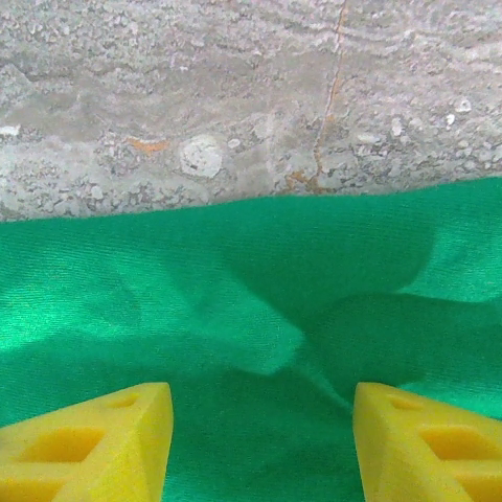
What vertical correction in the tool frame aligns the tool tip with the green cloth at pixel (442, 293)?
up 0.027 m
Say whether the green cloth at pixel (442, 293) is left of the gripper. Write 1 for yes and 0 for no.
0
What's the camera depth reading for the green cloth at pixel (442, 293)?
approx. 0.085 m
